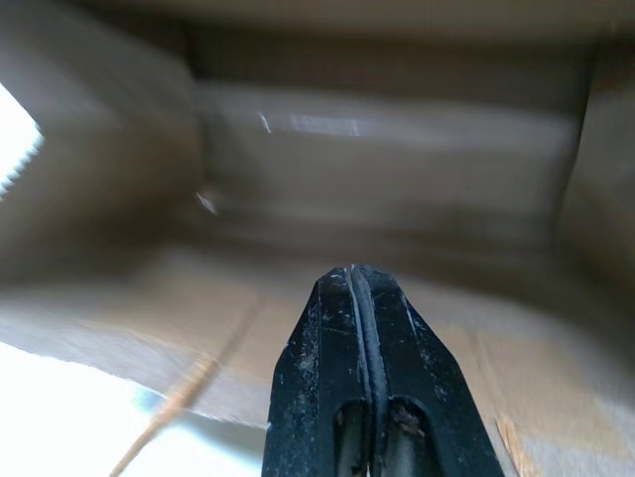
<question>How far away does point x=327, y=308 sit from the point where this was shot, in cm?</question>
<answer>7.5</answer>
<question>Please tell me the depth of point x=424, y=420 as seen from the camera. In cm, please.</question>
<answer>5.6</answer>
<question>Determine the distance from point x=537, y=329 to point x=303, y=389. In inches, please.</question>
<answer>5.7</answer>
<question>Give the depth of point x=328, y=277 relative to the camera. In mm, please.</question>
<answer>86</answer>
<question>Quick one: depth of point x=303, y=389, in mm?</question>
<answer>61</answer>
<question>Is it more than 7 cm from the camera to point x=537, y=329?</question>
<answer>yep</answer>
